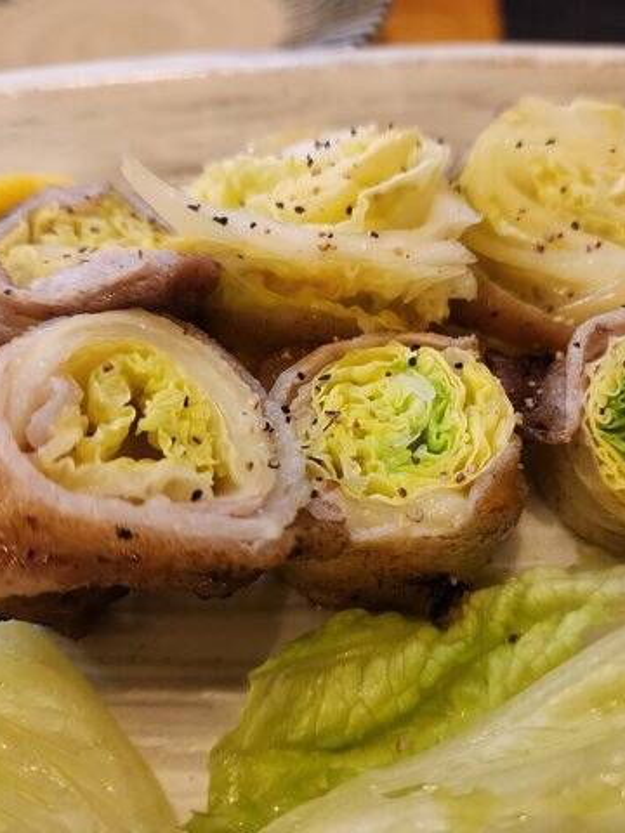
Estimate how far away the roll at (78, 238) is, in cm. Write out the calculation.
Opposite edges: (0, 258), (148, 213)
True span ≈ 3.9 cm
Span in pixels = √((148 − 0)² + (258 − 213)²) = 155 px
Focal length ≈ 740 px
Distance from the camera = focal length × true span / span in pixels = 740 × 3.9 / 155 = 18.6 cm
